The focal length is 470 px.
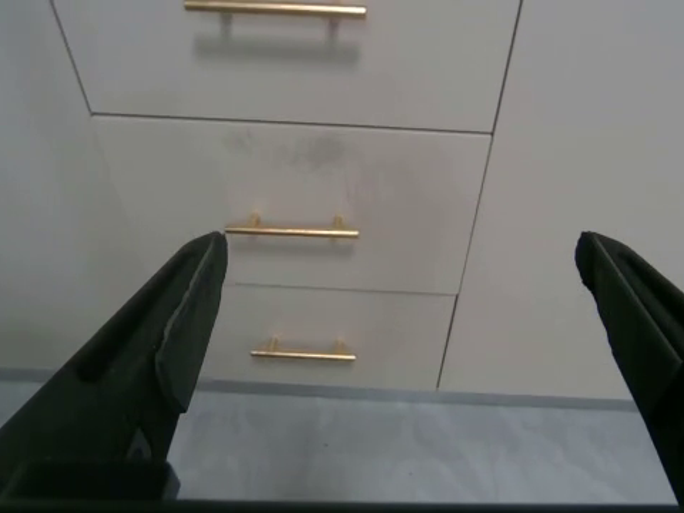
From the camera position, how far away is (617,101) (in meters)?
0.43

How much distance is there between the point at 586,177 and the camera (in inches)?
19.06

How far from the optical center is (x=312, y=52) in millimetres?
423

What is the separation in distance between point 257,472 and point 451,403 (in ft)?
1.06

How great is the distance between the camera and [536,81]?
0.42 meters

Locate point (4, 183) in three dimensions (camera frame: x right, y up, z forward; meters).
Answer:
(-0.383, 0.084, 0.551)

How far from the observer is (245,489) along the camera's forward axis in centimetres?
68.7

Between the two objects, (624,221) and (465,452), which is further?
(465,452)

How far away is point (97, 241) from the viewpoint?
598 mm

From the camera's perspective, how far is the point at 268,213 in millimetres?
549

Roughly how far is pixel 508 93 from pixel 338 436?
56.0cm

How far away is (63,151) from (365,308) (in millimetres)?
400

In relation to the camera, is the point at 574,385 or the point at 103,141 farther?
the point at 574,385

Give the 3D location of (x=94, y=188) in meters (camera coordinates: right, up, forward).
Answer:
(-0.279, 0.077, 0.543)

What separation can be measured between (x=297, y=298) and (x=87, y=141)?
0.30 m

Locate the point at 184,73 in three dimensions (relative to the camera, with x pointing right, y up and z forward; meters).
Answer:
(-0.147, 0.173, 0.446)

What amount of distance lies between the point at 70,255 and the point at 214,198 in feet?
0.75

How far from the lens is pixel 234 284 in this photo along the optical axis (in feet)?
2.07

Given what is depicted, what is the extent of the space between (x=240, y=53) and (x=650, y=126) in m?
0.40

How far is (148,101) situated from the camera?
469mm
